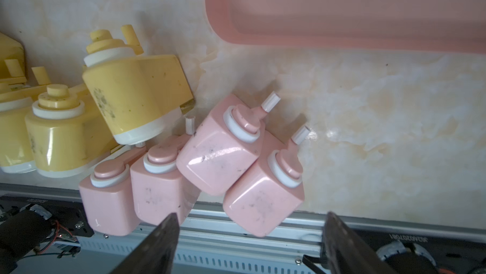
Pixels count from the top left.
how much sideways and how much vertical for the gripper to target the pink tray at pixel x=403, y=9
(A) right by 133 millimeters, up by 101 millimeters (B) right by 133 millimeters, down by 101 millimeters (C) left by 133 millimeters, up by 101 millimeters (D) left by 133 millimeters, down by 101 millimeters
A
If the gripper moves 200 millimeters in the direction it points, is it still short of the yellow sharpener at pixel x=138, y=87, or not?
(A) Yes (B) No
B
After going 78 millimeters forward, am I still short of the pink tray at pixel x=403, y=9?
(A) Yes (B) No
A
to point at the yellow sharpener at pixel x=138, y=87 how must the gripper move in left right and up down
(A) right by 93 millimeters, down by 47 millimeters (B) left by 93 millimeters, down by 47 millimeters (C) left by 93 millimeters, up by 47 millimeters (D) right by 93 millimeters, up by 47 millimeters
C
